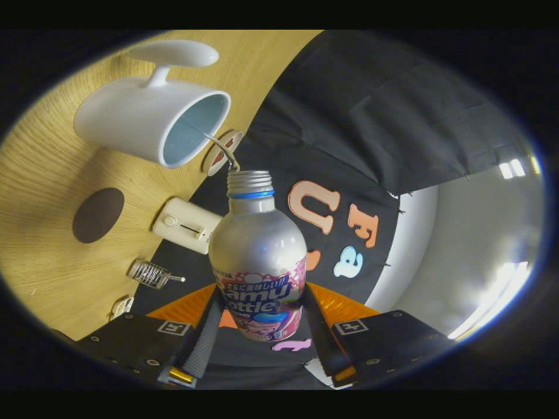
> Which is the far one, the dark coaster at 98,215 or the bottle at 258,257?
dark coaster
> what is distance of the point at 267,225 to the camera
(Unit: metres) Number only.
0.109
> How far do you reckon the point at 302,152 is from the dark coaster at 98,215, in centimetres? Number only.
90.6
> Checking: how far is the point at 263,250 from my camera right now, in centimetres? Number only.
10.2
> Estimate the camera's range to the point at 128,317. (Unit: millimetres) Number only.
61
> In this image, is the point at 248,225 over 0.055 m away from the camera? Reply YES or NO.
YES.
